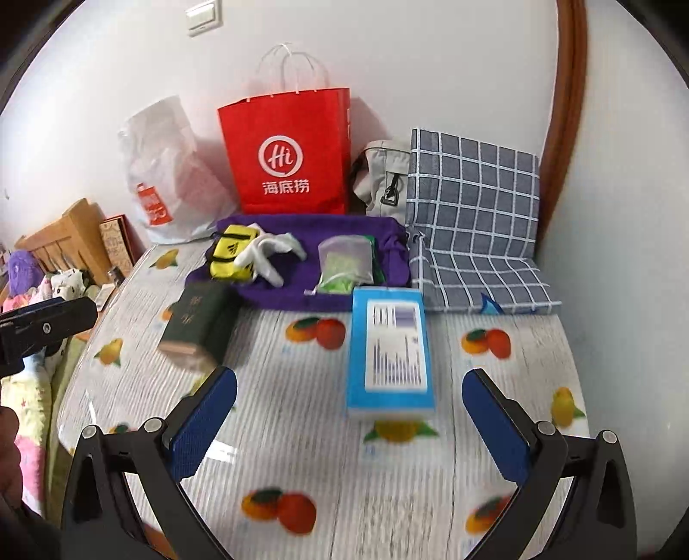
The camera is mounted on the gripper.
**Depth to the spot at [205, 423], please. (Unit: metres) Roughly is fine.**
Approx. 0.08 m.

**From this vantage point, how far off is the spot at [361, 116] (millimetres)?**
Approx. 472 mm.

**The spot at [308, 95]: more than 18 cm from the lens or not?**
Yes.

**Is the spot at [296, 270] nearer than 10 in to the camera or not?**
No.

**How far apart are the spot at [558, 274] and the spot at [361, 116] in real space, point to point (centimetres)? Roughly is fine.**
Approx. 59 cm.

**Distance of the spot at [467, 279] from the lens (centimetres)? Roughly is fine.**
Approx. 40 cm.

